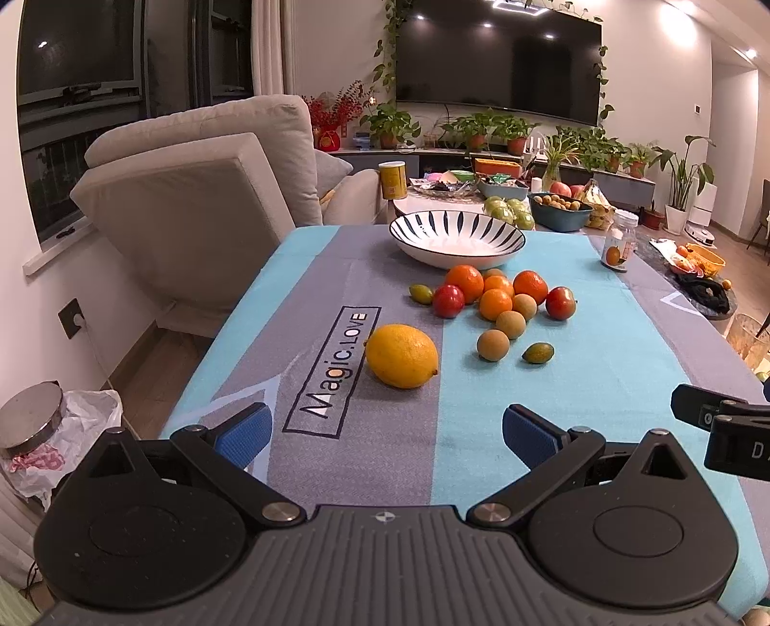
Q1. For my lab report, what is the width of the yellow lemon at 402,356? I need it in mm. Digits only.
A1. 53

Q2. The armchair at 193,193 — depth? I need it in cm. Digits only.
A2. 55.0

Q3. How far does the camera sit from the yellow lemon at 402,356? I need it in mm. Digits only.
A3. 247

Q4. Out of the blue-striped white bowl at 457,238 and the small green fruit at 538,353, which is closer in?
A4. small green fruit

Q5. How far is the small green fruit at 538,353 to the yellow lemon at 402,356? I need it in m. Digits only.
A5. 0.119

